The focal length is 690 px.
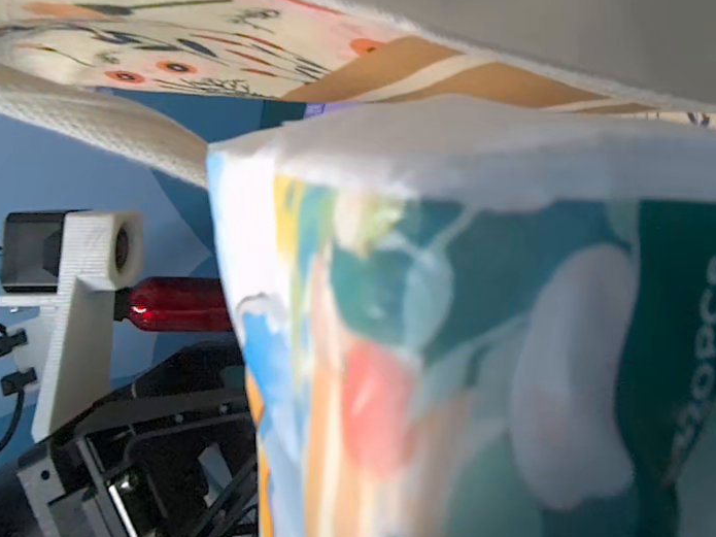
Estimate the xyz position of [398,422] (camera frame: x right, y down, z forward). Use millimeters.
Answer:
(4, 12, 63)

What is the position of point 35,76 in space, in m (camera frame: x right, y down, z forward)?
(-0.097, -0.057, 0.226)

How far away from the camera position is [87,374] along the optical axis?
1.043 feet

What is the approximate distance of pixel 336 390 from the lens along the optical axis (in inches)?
2.60

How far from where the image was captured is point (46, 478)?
11.81 inches

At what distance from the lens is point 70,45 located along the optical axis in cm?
21.2

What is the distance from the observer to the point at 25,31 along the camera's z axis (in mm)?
197

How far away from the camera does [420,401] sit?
0.062 meters

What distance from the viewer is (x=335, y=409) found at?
67 mm

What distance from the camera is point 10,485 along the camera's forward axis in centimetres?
32.1

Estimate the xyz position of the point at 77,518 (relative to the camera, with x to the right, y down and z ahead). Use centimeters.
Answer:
(-10.2, 8.5, 29.9)

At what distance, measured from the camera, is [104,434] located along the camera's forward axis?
298mm
